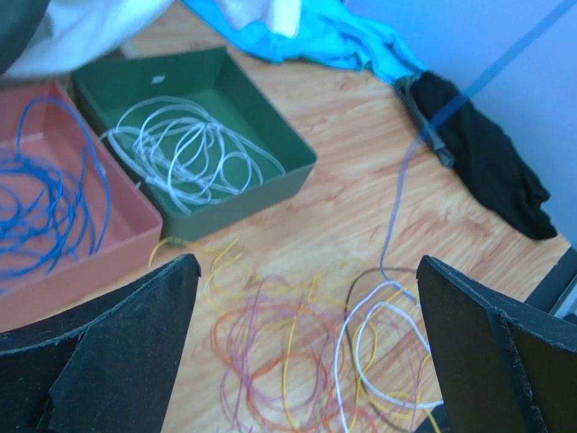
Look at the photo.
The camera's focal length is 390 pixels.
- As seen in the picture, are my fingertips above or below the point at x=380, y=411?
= above
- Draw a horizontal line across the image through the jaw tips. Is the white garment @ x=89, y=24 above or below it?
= above
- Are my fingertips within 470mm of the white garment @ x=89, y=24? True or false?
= true
